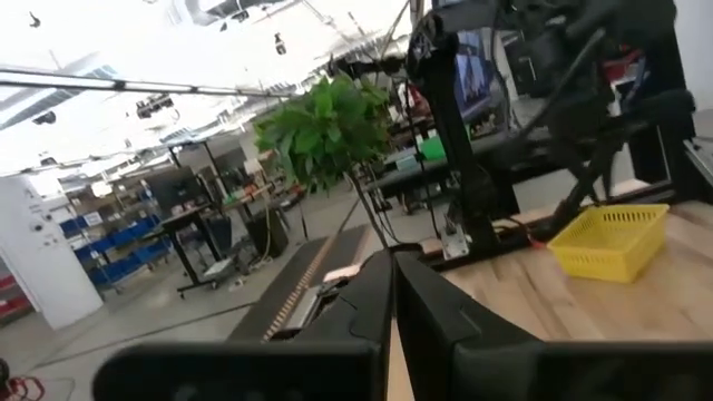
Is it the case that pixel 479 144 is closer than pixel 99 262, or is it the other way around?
pixel 479 144

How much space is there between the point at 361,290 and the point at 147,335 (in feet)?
13.06

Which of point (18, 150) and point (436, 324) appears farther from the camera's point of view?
point (18, 150)

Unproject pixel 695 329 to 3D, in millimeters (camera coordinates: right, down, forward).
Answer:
(377, 141, 402)

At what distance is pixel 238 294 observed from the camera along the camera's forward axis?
11.344 ft

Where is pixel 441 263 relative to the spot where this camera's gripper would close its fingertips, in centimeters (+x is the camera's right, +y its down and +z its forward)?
(16.2, 10.6, 65.1)

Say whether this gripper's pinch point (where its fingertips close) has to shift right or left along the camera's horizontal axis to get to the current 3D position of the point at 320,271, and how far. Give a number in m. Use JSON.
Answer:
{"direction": "left", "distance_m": 0.367}

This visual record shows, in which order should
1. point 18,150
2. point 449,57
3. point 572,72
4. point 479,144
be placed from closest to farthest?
1. point 572,72
2. point 449,57
3. point 479,144
4. point 18,150

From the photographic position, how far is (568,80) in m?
0.38

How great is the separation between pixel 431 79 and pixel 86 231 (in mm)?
5275

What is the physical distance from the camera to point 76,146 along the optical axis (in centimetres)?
430.6

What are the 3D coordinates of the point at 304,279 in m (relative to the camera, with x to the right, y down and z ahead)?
(-0.493, 0.671, 3.226)

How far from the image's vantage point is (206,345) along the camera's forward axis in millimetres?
35

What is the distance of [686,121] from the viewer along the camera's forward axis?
62.5cm

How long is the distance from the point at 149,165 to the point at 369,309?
5.35 meters

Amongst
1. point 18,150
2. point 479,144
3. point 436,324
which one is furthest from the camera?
point 18,150

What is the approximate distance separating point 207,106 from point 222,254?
194.2cm

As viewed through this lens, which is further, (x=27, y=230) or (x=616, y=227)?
(x=27, y=230)

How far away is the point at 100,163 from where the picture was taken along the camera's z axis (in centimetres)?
444.8

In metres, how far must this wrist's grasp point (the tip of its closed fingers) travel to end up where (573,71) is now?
0.37

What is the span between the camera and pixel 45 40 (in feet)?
9.79

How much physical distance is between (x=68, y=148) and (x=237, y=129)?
1965 mm

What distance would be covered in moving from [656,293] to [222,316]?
317.8 centimetres

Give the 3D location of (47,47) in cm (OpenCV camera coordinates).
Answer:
(-263.7, -132.2, 301.4)

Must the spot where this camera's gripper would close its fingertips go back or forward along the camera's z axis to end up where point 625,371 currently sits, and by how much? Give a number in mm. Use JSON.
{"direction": "back", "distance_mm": 74}

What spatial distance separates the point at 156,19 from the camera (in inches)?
128.54

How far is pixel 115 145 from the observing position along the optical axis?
14.689 ft
